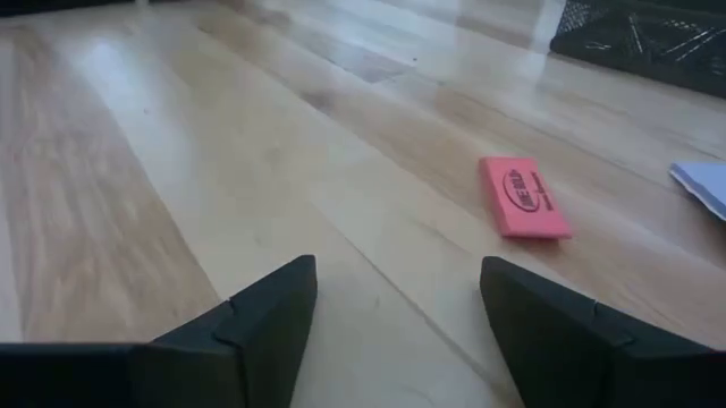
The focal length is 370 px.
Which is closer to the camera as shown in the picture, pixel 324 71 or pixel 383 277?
pixel 383 277

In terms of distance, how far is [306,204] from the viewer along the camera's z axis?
0.458ft

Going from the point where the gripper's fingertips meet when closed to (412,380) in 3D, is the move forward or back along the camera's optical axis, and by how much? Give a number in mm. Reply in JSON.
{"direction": "back", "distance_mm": 17}

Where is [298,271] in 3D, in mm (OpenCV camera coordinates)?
(-16, 17, 93)

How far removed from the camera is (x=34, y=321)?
0.10m

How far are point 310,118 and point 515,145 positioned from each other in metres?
0.10

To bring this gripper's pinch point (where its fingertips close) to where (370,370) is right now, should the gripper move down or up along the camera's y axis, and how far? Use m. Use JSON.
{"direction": "down", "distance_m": 0.023}

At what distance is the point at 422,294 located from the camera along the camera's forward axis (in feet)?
0.36

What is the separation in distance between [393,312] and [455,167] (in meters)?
0.08

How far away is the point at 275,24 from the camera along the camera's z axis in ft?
1.01

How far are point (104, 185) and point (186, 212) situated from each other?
0.04 m

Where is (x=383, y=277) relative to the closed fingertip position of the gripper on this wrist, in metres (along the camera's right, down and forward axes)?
(-0.004, 0.004, 0.006)

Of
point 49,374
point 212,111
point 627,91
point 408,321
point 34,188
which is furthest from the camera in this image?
point 627,91

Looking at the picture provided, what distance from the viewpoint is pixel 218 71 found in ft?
0.76

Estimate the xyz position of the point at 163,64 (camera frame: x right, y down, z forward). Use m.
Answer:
(-0.132, -0.093, 0.242)

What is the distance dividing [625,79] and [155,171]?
272mm

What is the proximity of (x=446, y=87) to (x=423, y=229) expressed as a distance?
12.0 centimetres

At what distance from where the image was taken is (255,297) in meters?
0.08

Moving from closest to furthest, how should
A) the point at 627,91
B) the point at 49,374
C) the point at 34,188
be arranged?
the point at 49,374
the point at 34,188
the point at 627,91

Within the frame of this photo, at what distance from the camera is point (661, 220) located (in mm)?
136

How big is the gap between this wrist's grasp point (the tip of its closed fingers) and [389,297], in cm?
0.9

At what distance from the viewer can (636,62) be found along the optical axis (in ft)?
0.77

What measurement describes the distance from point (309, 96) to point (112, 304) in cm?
14.1

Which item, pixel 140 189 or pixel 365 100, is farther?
pixel 365 100

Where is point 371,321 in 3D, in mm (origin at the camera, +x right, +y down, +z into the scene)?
(2, 33, 104)

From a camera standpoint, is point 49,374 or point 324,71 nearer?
point 49,374

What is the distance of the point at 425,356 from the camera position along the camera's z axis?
96mm
